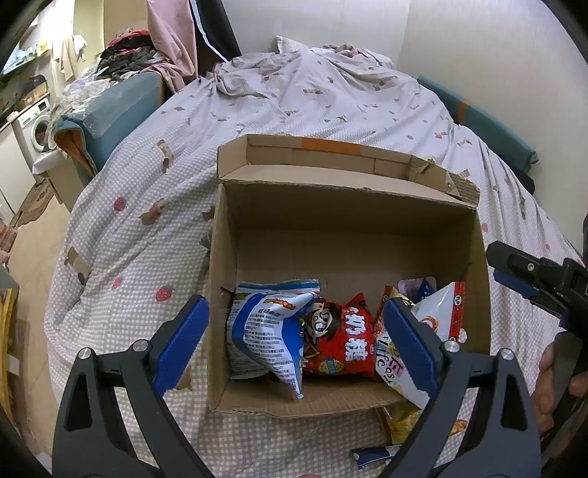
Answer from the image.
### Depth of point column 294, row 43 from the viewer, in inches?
Roughly 39.6 in.

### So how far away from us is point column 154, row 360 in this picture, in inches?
Depth: 2.3 in.

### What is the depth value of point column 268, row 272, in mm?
Its depth is about 255 mm.

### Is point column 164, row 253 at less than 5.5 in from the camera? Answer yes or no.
No

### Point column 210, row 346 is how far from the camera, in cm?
Point column 210, row 346 sits about 13.5 cm away.

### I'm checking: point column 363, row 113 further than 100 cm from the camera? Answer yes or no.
No

